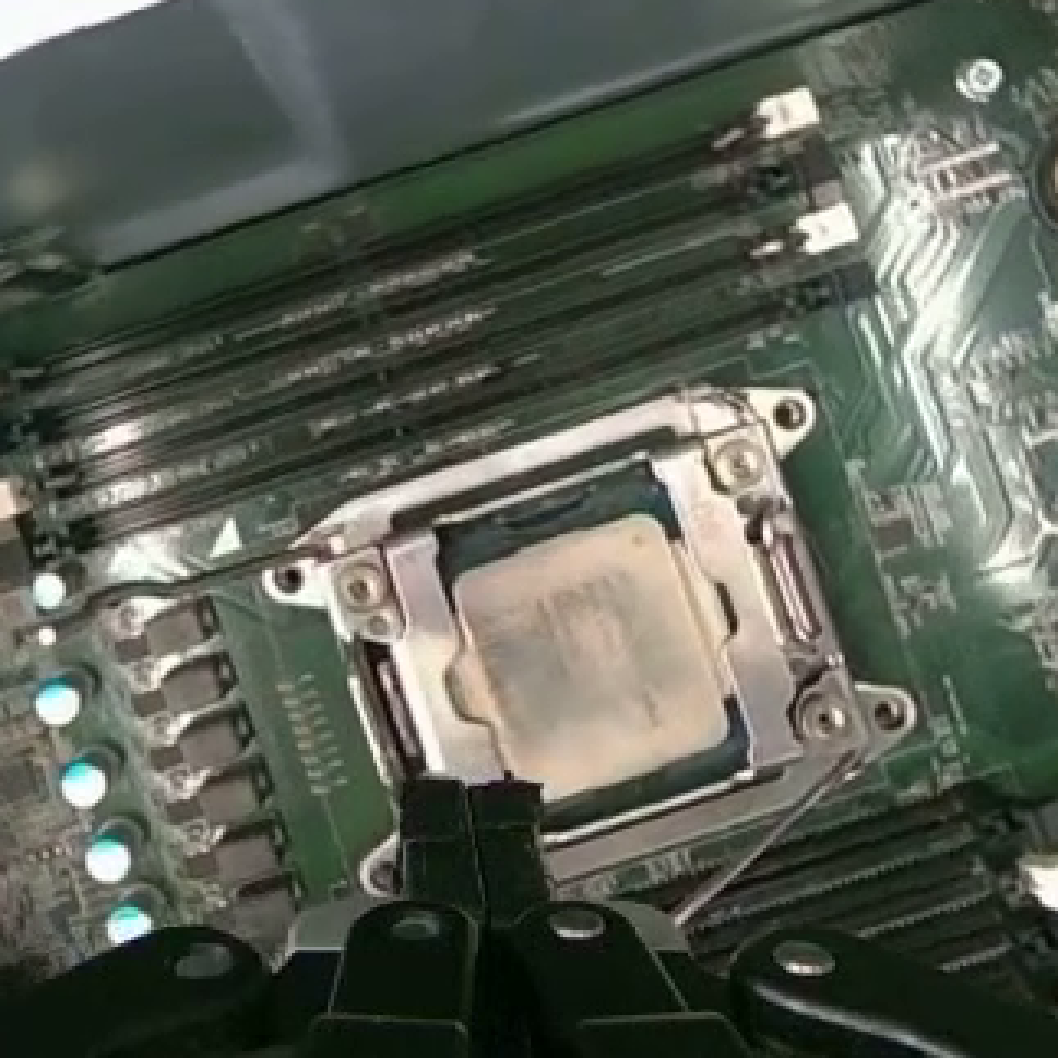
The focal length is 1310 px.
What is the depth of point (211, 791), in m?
0.23
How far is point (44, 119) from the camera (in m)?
0.15
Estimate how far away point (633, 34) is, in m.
0.20
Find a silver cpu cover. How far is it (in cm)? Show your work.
Pixel: (584, 610)
Edge pixels: (367, 723), (814, 572)
Apparent size = √((814 − 367)² + (723 − 572)²) = 472 px
True size ≈ 8.2 cm
Distance from the camera = focal length × true size ÷ apparent size = 1310 × 8.2 ÷ 472 = 22.8 cm
